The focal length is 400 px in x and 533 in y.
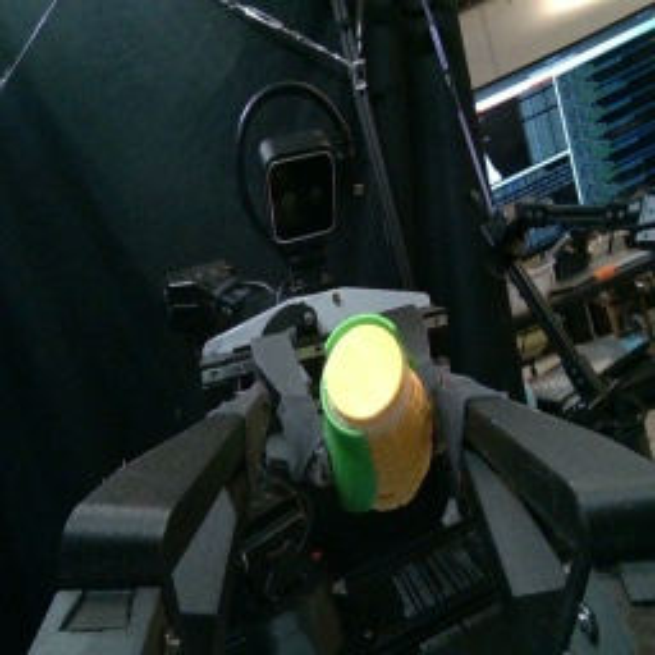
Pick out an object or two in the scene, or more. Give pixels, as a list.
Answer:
- corn [372, 390]

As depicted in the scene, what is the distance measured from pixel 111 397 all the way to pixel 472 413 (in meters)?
0.672

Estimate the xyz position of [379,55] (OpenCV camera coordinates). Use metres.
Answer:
(0.109, -0.383, 0.732)

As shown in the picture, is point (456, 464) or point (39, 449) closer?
point (456, 464)

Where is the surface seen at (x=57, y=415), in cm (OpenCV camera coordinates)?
(-42.9, 10.3, 64.2)

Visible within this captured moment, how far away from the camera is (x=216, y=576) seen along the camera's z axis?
0.346 feet

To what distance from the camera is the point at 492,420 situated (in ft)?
0.325

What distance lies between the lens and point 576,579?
70mm

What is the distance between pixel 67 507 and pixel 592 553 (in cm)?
76.1

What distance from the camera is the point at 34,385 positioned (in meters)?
0.639

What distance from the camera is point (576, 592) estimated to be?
7.0 cm

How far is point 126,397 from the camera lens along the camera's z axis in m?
0.656

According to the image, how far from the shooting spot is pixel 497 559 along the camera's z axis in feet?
0.340

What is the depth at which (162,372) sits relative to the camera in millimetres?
664

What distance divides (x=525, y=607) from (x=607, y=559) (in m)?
0.035

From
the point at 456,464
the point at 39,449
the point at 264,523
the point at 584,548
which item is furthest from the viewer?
the point at 39,449

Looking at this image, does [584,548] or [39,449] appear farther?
[39,449]
